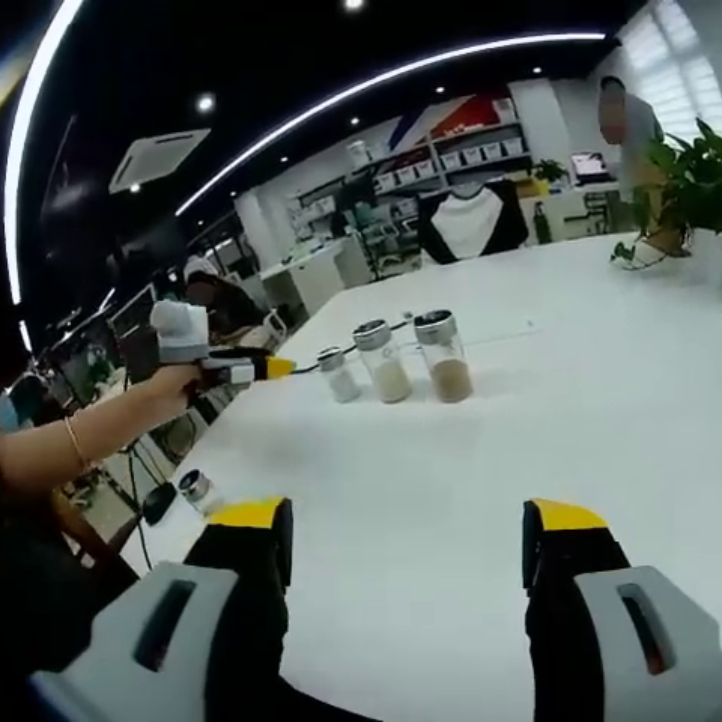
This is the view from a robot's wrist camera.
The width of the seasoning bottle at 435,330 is 0.051 meters.
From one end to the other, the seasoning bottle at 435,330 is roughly 0.129 meters.
